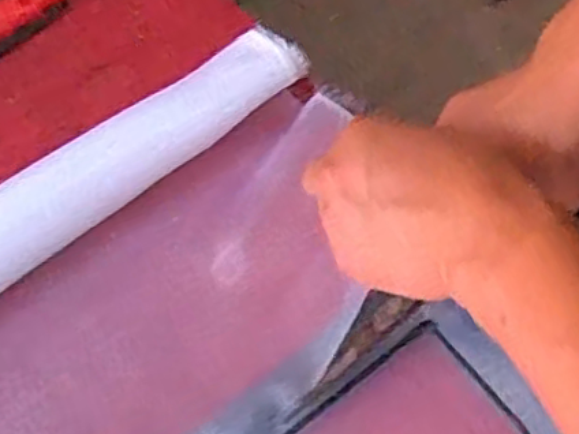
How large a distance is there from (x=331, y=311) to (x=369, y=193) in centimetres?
13.2

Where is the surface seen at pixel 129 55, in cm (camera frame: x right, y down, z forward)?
(-13.4, -13.5, 67.8)

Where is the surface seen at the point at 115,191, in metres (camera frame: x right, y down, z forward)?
(-0.123, -0.018, 0.581)

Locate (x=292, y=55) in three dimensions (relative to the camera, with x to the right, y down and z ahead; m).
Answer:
(0.003, -0.118, 0.587)

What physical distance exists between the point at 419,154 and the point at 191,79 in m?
0.248

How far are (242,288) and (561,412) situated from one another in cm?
27.6

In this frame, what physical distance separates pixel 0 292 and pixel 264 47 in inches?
9.89

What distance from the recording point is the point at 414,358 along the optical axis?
518 millimetres

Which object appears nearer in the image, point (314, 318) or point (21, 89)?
point (314, 318)

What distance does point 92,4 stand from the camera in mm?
697

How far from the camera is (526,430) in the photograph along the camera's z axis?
497mm

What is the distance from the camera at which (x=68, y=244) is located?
57.7 centimetres

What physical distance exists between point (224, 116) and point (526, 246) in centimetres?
29.7

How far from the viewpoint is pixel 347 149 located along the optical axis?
42.3 cm

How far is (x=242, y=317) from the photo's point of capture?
537 mm

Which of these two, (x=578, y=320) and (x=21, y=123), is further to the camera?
(x=21, y=123)

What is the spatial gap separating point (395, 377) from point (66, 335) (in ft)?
0.718

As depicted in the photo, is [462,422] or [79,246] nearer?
[462,422]

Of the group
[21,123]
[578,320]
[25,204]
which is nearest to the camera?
[578,320]

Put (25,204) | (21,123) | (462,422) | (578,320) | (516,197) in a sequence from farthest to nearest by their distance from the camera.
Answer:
(21,123)
(25,204)
(462,422)
(516,197)
(578,320)

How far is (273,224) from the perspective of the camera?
0.559 meters

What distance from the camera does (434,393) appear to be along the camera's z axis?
1.678 ft

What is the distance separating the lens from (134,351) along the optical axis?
0.541 metres
